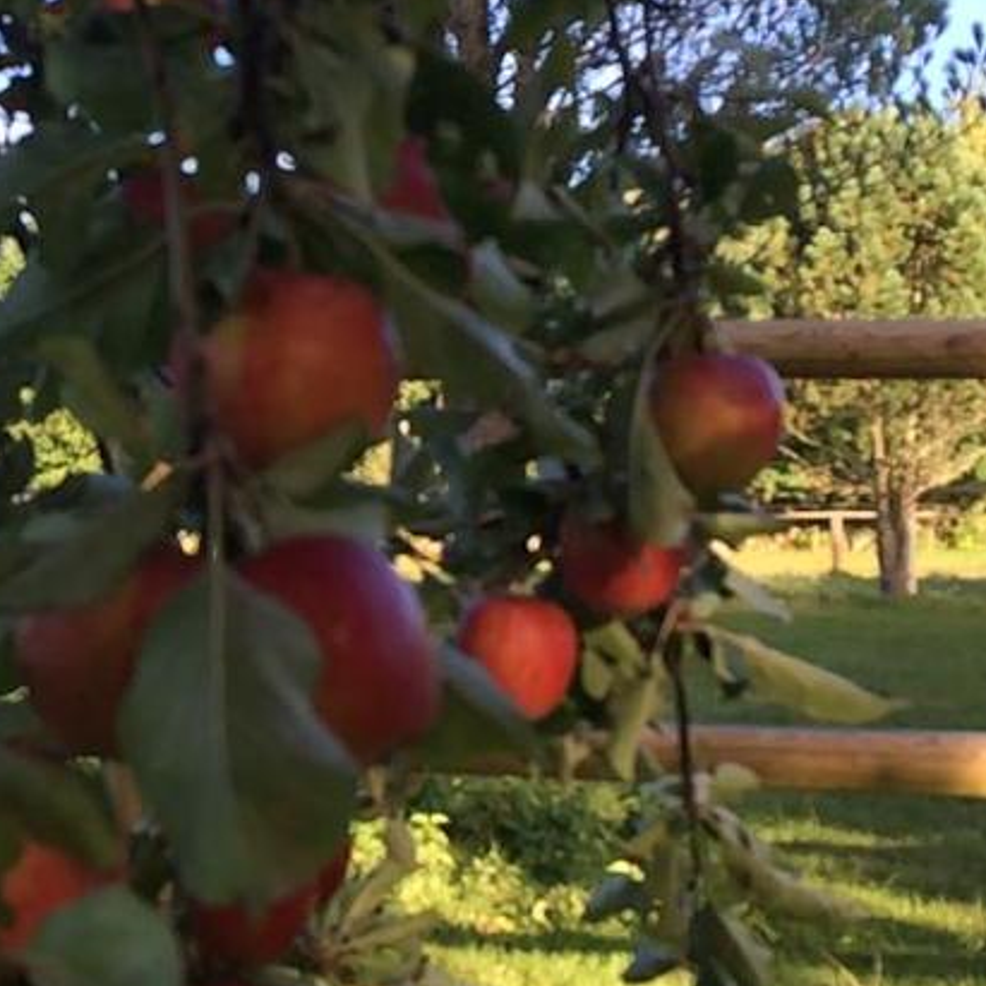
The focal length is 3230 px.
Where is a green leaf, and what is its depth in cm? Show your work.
Position in the image: (236, 742)
Opposite edges: (202, 574), (267, 898)
Apparent size = √((267 - 202)² + (898 - 574)²) = 330 px
Physical size ≈ 7.4 cm
Depth = focal length × physical size / apparent size = 3230 × 7.4 / 330 = 72.4 cm
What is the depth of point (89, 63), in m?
0.88
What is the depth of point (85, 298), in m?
0.87
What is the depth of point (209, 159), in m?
0.85
